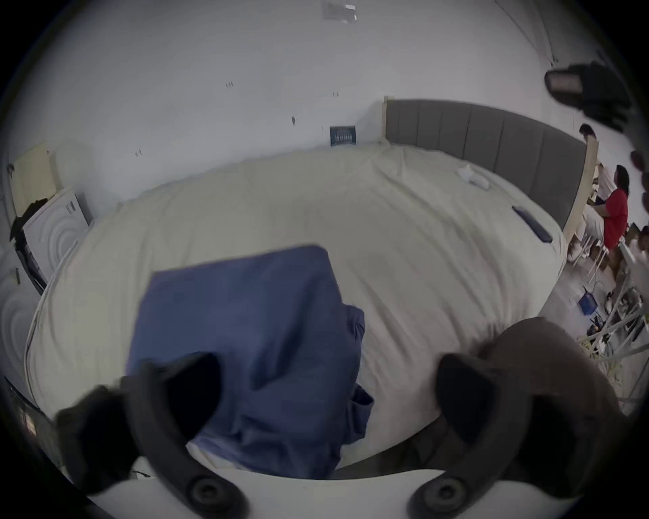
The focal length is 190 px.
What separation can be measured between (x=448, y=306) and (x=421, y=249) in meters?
0.100

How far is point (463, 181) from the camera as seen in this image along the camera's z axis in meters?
0.489

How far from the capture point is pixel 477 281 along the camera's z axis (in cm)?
20.7

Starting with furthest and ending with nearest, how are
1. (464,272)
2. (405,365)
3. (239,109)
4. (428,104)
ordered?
(239,109), (428,104), (464,272), (405,365)

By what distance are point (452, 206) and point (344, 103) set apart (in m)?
1.046

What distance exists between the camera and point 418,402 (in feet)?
0.382

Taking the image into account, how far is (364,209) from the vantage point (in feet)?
1.122

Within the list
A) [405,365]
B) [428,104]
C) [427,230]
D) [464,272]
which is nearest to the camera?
[405,365]

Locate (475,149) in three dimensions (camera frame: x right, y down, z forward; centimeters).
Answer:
(58.5, -42.9, 51.3)

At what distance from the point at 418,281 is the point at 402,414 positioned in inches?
5.90

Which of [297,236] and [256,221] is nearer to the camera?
[297,236]

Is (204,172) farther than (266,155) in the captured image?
No

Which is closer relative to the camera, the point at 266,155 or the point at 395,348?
the point at 395,348

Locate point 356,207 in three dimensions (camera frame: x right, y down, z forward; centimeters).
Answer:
(6.0, -9.9, 34.9)

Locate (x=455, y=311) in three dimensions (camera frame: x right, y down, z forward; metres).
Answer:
(0.146, 0.057, 0.179)

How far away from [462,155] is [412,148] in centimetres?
27.9

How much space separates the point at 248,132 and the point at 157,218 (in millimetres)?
807

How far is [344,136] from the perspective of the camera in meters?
1.078

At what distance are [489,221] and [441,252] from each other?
0.217 meters

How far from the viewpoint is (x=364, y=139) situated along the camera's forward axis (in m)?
1.128

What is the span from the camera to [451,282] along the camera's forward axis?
20.9cm

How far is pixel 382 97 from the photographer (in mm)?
948

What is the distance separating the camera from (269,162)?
0.674 meters
